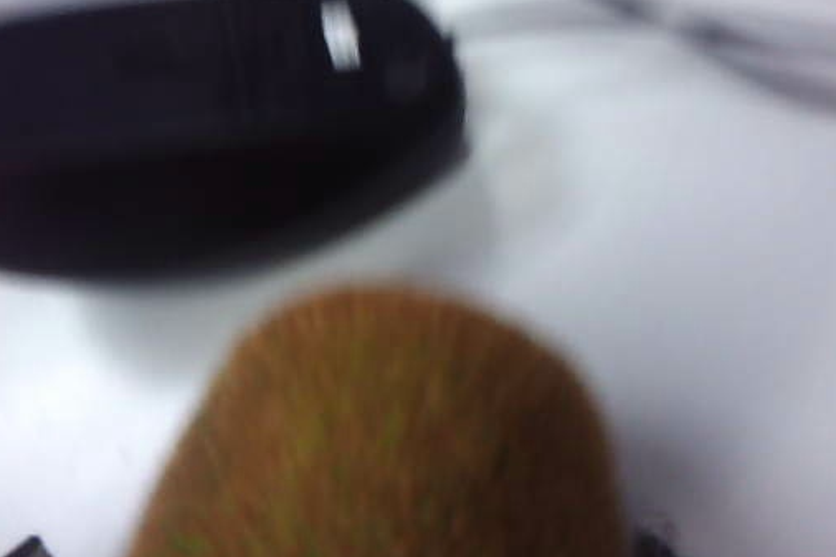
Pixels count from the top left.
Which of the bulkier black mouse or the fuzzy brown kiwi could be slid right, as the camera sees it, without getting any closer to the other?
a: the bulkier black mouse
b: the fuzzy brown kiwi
b
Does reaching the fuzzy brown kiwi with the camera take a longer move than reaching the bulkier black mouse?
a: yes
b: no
b
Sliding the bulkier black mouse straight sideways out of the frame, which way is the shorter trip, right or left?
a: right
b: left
b
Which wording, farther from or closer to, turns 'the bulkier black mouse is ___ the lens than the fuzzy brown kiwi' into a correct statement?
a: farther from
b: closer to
a
